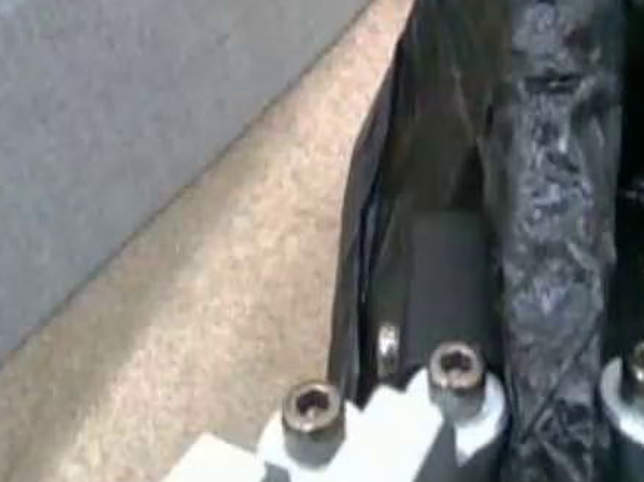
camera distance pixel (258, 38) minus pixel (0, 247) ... 2.8 inches
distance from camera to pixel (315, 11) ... 22.0 inches
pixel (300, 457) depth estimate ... 3.6 inches
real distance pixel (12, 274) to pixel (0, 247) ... 0.8 inches
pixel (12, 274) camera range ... 18.8 inches
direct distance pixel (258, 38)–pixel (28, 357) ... 8.8 inches
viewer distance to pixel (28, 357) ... 20.2 inches
